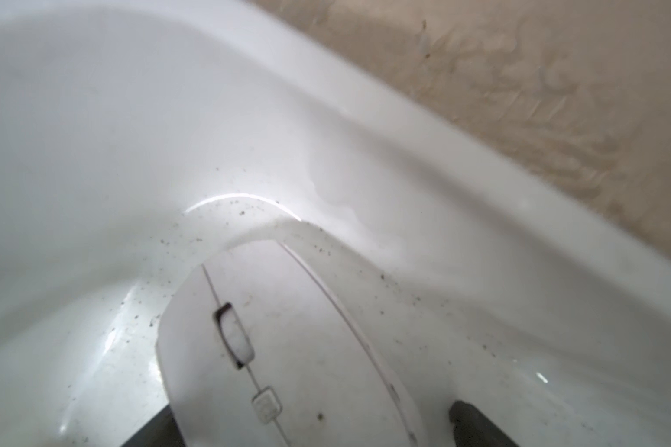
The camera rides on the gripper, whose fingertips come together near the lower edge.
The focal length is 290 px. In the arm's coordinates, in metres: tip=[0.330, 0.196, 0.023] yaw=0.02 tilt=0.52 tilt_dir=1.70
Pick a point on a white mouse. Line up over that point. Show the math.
White mouse: at (299, 419)
Where the gripper would land: (320, 423)
Gap right in the picture: about -0.005 m
Gap up in the picture: about 0.013 m
Picture right, in the arm's axes = (cos(yaw), sin(yaw)) = (cos(0.02), sin(0.02)) = (1.000, 0.020)
Picture up, in the arm's axes = (-sin(yaw), cos(yaw)) = (-0.020, 1.000)
Move = gap right * picture right + gap up * picture up = -0.005 * (1.000, 0.020) + 0.013 * (-0.020, 1.000) = (-0.005, 0.013) m
Target = tip + move = (0.330, 0.196) + (-0.005, 0.013) = (0.325, 0.209) m
Length of the move = sqrt((-0.005)^2 + 0.013^2) = 0.014 m
Lined up before the move (within 0.02 m)? 0.014 < 0.02, so yes
